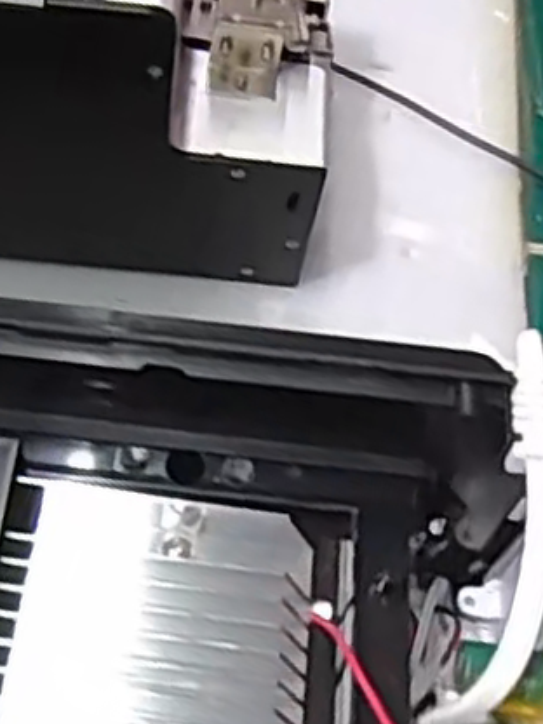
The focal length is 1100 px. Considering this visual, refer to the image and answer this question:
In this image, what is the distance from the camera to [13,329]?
0.260 meters

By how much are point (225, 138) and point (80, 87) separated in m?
0.056

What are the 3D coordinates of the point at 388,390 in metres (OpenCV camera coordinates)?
(0.028, 0.007, 0.266)

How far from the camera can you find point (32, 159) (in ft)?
1.223

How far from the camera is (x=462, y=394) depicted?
0.873ft

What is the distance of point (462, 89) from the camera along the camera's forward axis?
0.495 metres

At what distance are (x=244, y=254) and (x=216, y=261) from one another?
0.042 ft

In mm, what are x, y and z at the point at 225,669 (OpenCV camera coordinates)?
(-12, 75, 278)

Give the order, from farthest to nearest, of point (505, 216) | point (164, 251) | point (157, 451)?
point (505, 216)
point (164, 251)
point (157, 451)

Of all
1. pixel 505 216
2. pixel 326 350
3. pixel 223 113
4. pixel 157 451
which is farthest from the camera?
pixel 505 216

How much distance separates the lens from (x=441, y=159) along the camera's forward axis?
47.2 cm

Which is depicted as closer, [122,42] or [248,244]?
[122,42]

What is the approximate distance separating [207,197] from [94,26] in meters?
0.088

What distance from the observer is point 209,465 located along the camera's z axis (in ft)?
0.979

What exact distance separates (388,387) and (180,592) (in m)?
0.075

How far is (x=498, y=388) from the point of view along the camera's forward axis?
267 millimetres

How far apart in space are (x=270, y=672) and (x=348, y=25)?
324 mm

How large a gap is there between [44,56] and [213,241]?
0.108 metres

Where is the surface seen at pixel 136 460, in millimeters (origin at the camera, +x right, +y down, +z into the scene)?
(-36, 26, 298)

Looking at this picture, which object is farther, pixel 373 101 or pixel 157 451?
pixel 373 101

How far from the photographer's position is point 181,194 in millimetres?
387

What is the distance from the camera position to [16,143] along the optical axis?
365mm
